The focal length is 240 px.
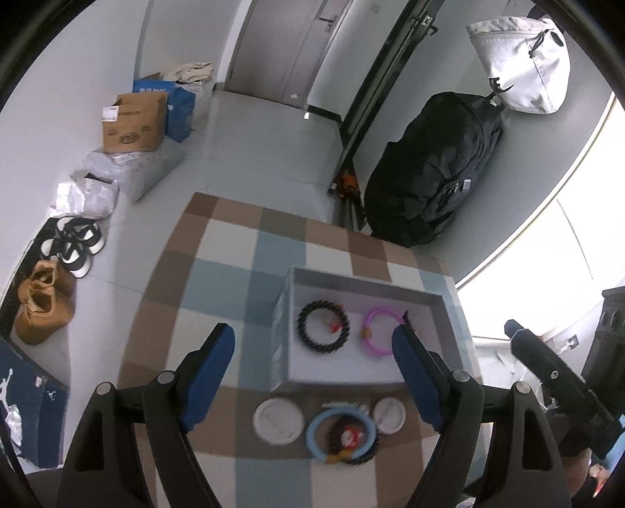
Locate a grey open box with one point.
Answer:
[364, 283]

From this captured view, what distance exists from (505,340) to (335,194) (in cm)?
117.5

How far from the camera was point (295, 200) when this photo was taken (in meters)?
1.073

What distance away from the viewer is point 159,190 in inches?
31.99

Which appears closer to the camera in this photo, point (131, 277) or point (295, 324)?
point (295, 324)

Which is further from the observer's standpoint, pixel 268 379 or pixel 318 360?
pixel 318 360

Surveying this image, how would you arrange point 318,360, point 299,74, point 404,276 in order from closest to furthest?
point 318,360, point 404,276, point 299,74

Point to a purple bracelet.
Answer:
(375, 331)

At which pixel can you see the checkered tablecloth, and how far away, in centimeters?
(219, 282), 23.2 centimeters

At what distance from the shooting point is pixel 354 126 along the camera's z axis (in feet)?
5.767

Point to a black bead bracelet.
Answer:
(322, 326)

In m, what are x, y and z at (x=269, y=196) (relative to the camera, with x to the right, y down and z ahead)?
(-0.189, -0.313, 1.034)

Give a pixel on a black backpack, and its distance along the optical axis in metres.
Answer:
(429,172), 0.444 metres

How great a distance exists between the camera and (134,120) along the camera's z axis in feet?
2.003

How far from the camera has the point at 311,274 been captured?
21.1cm

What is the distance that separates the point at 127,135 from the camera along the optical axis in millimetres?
638

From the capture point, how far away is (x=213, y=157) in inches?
42.10

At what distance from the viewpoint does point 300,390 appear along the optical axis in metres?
0.177

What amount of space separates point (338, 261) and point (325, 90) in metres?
2.314

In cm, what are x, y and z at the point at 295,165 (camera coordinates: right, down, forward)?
(-9.0, -57.5, 128.2)

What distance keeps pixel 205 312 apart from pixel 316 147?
1.595 metres

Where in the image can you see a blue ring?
[340,433]

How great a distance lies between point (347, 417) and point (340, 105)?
2.524 metres
